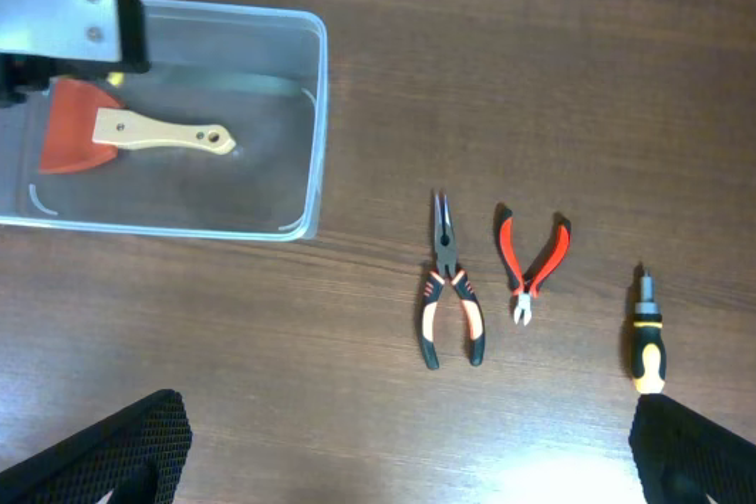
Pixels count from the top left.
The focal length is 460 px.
**Question:** Which way must you shift to be aligned with the pliers at (449, 270): left or right?
**Answer:** Right.

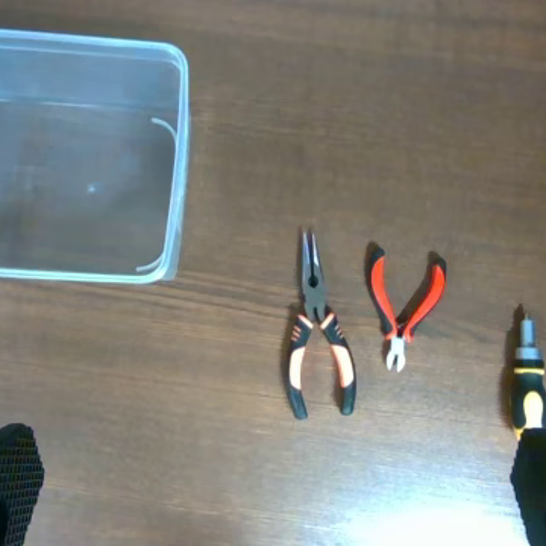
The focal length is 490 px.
**Question:** Which way must you shift to be aligned with the pliers at (319, 313): left or right?
**Answer:** Right.

